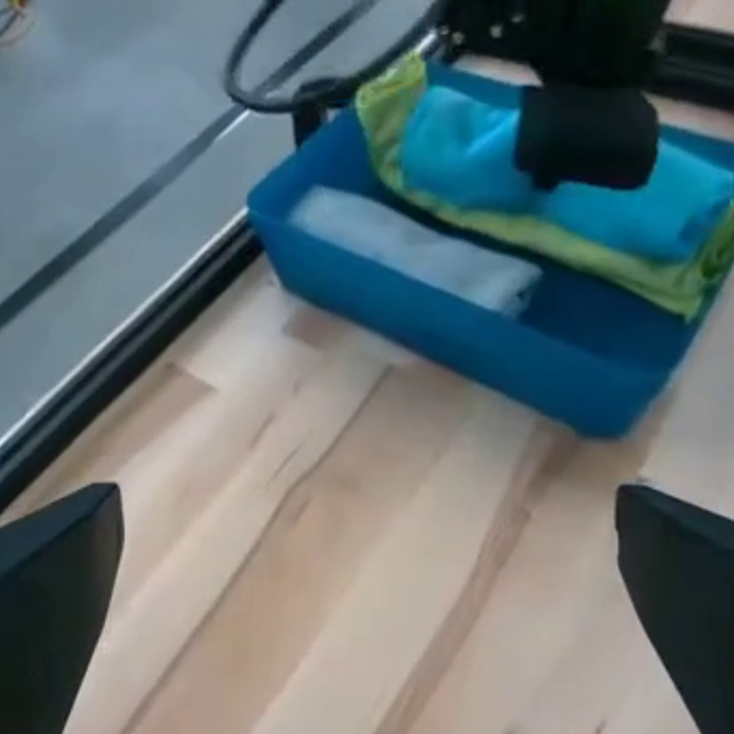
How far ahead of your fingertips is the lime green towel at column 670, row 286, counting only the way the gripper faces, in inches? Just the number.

11.0

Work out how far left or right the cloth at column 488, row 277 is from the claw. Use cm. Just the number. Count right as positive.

8.9

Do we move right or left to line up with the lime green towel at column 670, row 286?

right

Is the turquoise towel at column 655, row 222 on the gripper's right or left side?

right

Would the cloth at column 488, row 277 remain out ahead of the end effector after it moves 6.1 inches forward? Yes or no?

Yes.

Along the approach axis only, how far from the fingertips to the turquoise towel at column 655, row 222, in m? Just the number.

0.274

